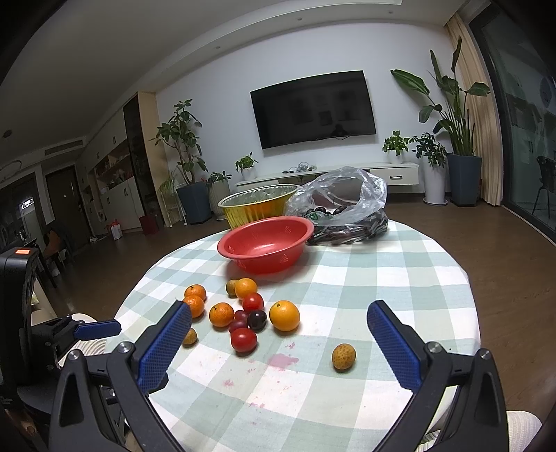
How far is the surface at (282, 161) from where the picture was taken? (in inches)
About 96.9 inches.

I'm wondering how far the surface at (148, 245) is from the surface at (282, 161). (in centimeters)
About 204.1 centimeters.

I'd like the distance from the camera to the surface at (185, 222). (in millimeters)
About 2993 millimeters.

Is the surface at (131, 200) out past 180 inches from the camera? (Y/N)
N.

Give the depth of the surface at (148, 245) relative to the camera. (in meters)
About 2.434 meters.

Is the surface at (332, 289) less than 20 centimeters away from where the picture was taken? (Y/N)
N.

